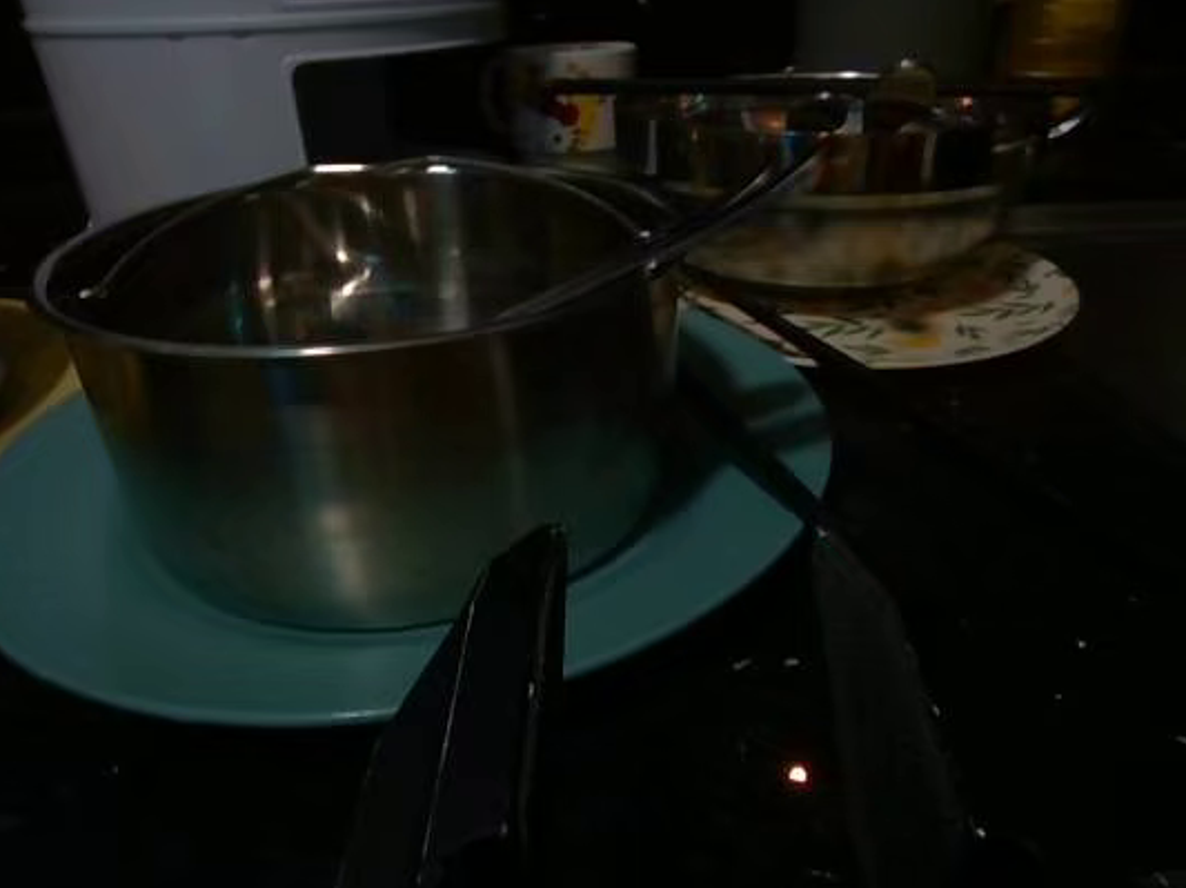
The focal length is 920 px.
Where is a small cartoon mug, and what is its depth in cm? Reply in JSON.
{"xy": [550, 127], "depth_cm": 55.1}
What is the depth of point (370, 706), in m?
0.157
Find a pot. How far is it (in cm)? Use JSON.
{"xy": [328, 430], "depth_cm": 16.9}
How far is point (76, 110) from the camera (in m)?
0.428
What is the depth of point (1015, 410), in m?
0.286
